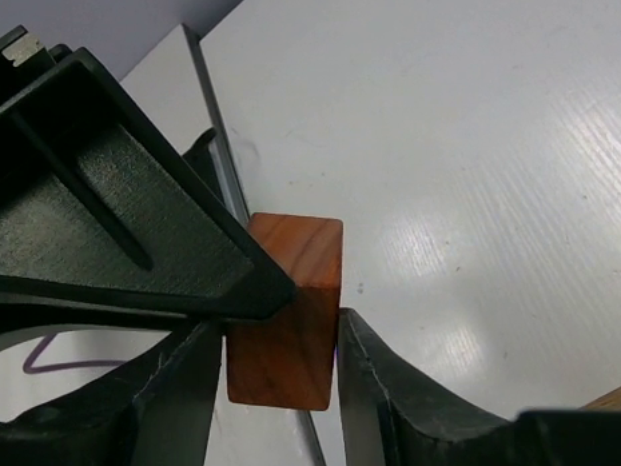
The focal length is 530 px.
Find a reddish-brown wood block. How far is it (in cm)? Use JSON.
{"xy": [281, 357], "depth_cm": 14.2}
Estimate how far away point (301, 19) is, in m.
0.555
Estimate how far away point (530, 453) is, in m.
0.032
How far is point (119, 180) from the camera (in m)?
0.131
